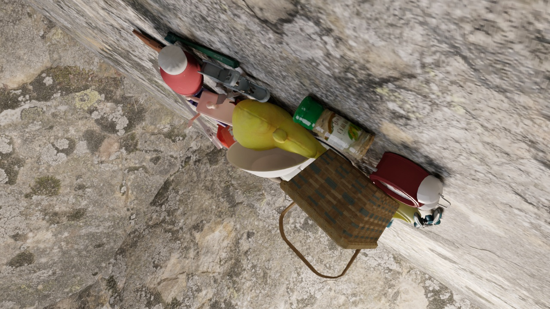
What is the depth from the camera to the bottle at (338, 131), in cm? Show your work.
Edge pixels: (298, 106), (367, 149)
Actual span across the line of sight ~ 11.3 cm
Span in pixels = sqrt((367 - 298)**2 + (149 - 106)**2) = 81 px
Focal length ~ 390 px
Depth = focal length * actual span / span in pixels = 390 * 11.3 / 81 = 54.4 cm
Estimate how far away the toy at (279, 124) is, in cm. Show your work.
Edge pixels: (232, 132), (326, 148)
Actual span across the line of sight ~ 17.1 cm
Span in pixels = sqrt((326 - 232)**2 + (148 - 132)**2) = 95 px
Depth = focal length * actual span / span in pixels = 390 * 17.1 / 95 = 70.2 cm
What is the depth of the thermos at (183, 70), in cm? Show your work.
Edge pixels: (179, 47), (180, 94)
Actual span across the line of sight ~ 8.7 cm
Span in pixels = sqrt((180 - 179)**2 + (94 - 47)**2) = 47 px
Depth = focal length * actual span / span in pixels = 390 * 8.7 / 47 = 72.2 cm
